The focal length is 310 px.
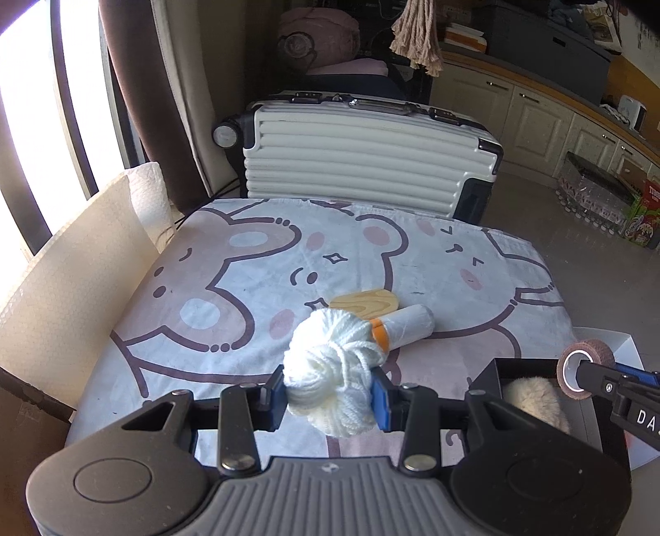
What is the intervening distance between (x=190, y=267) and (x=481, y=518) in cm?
50.1

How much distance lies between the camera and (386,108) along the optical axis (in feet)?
1.543

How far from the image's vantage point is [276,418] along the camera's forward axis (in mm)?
108

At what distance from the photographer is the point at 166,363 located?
1.147 ft

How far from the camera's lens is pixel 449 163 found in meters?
0.488

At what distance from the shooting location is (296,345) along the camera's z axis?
0.147 metres

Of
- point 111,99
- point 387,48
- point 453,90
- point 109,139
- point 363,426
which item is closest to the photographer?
point 363,426

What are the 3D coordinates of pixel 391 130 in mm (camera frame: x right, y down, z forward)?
(107, -291, 461)

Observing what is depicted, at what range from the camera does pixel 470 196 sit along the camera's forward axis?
53.2 centimetres

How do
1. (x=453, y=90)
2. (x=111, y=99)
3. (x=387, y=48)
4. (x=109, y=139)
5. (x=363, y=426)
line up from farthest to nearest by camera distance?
1. (x=453, y=90)
2. (x=387, y=48)
3. (x=109, y=139)
4. (x=111, y=99)
5. (x=363, y=426)

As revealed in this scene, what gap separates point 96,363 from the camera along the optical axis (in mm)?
349

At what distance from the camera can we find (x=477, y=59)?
0.853 metres

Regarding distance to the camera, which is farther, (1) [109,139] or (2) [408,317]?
(1) [109,139]

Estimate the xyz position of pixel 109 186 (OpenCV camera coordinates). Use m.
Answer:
(-0.362, -0.190, 0.387)

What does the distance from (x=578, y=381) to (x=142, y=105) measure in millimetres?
663

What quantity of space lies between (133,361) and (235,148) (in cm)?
42.2

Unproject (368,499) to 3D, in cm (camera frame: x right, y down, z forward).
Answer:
(0.8, 3.8, 5.0)

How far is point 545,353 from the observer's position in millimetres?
372

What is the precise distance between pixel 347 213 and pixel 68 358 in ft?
1.729

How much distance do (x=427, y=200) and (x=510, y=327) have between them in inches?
11.41

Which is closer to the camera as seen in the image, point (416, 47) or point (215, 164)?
point (416, 47)

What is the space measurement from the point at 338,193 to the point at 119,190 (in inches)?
15.89

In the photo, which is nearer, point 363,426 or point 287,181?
point 363,426
